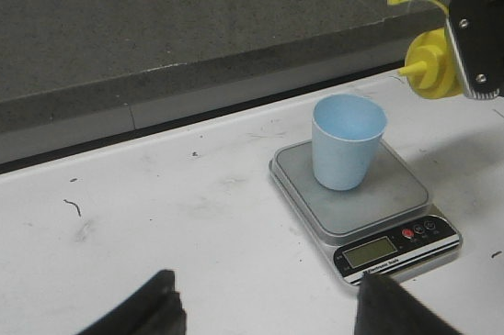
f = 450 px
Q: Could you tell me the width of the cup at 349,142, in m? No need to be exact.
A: It measures about 0.07 metres.
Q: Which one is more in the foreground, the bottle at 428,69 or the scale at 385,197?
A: The bottle is the nearer one.
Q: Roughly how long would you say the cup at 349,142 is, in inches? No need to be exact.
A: Roughly 4 inches at its longest.
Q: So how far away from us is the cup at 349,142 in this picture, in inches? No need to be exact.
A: It's 17 inches away.
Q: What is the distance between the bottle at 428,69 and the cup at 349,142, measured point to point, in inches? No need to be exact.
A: Somewhere around 4 inches.
